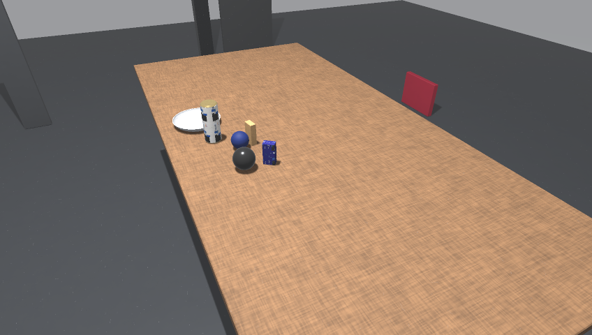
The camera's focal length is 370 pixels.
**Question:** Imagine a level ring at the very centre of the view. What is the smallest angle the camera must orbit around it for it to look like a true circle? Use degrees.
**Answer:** ~55°

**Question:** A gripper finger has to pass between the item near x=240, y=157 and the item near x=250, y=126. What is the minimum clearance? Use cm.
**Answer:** ~9.0 cm

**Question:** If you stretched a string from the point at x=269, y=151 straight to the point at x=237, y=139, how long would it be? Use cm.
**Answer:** ~12.6 cm

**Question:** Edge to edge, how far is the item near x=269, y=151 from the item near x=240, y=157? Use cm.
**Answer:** ~2.2 cm

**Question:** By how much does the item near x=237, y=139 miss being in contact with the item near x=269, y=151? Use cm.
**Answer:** ~8.1 cm

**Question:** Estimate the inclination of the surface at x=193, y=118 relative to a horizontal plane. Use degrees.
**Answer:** ~1°

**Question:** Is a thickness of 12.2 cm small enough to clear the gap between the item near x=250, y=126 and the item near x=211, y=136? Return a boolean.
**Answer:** false

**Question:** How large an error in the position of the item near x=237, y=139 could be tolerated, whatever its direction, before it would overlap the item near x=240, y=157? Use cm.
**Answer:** ~5.4 cm

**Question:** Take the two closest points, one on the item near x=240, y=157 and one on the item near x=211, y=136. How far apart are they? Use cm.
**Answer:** ~14.1 cm

